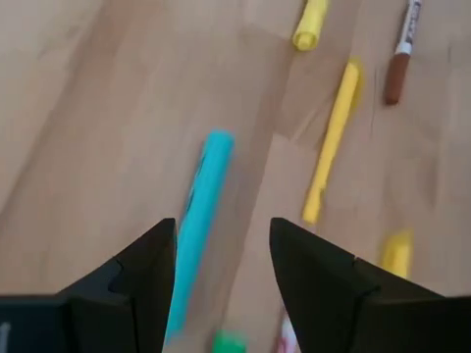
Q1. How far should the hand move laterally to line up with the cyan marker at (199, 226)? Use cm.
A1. Left by 0.9 cm

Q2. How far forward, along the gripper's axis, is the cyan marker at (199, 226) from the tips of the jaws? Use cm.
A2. Approx. 6.7 cm

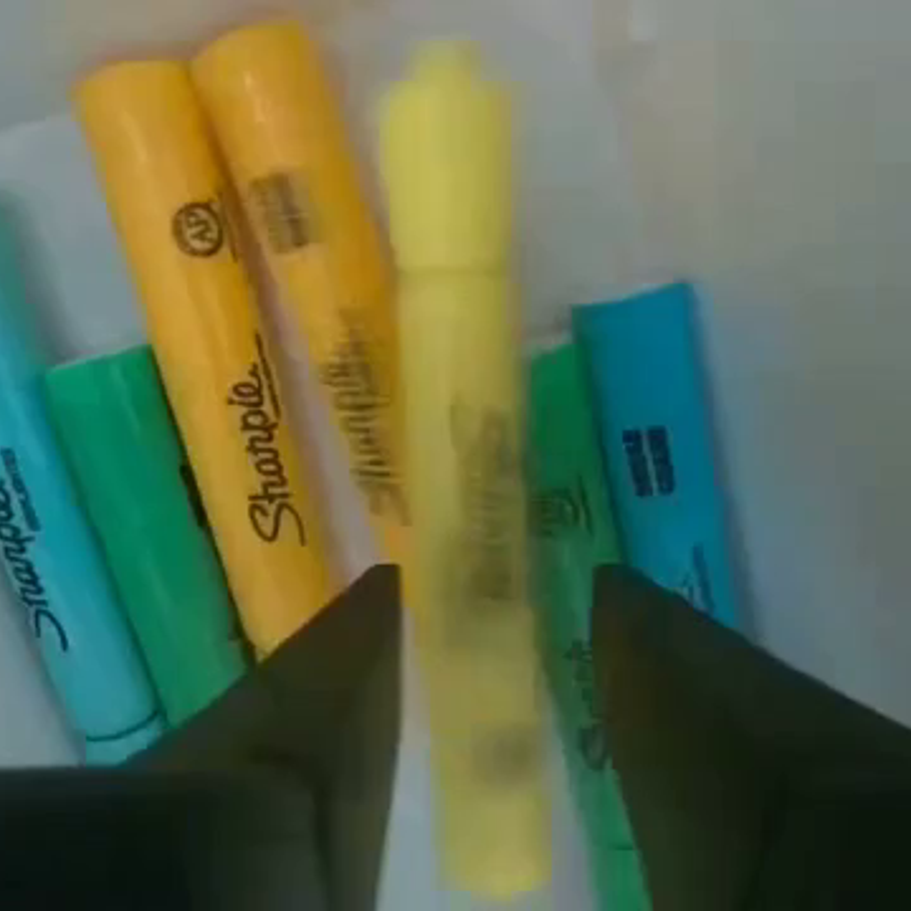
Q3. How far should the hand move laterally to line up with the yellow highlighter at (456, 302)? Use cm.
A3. Left by 0.6 cm

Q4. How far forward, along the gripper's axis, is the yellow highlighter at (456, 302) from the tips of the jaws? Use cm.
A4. Approx. 1.3 cm

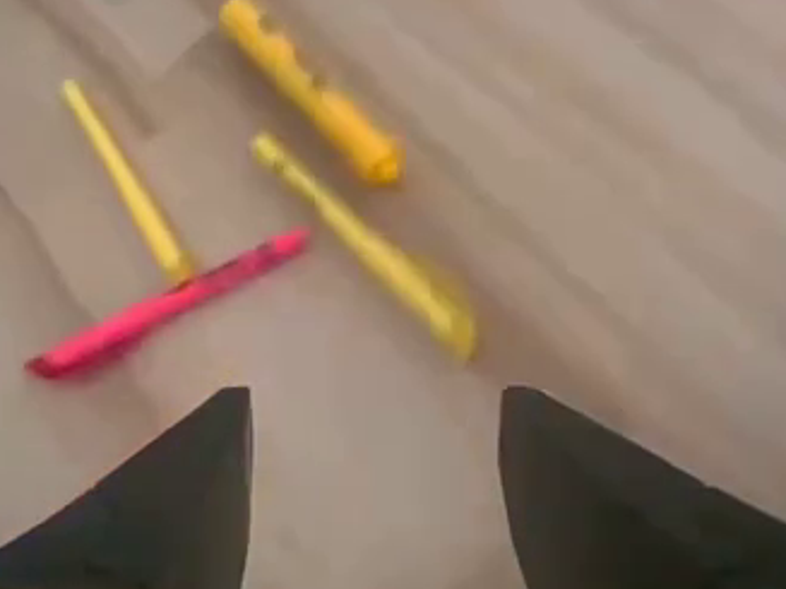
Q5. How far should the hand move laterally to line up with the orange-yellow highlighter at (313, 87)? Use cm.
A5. Left by 0.9 cm

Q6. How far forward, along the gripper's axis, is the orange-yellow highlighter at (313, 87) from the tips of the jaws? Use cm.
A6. Approx. 25.5 cm

